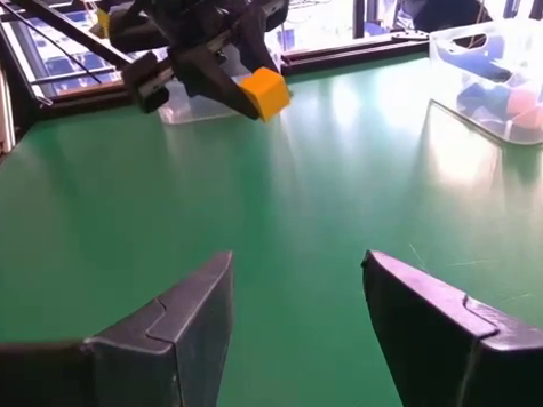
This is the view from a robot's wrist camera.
Measured across, the yellow block located at x=263, y=86 comes to 0.031 m.
The camera sees the yellow block located at x=263, y=86 at a depth of 0.309 m.
